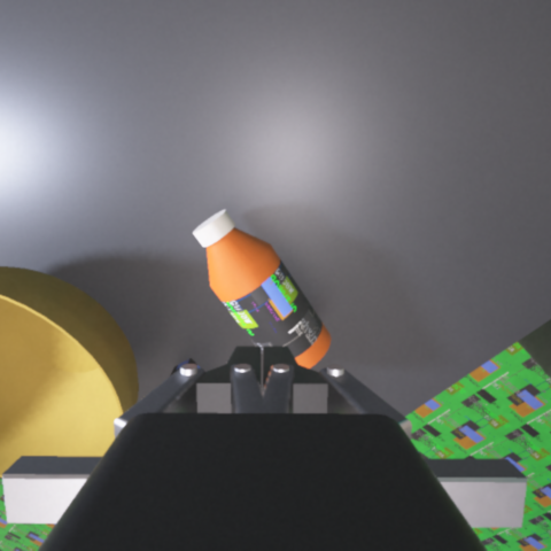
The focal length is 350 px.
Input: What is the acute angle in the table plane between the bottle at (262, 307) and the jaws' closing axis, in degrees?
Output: 57
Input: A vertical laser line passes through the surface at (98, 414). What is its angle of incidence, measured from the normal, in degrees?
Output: 52
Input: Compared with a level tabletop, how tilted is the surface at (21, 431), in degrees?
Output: 67
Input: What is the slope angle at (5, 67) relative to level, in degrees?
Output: 0
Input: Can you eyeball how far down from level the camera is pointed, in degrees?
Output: 64
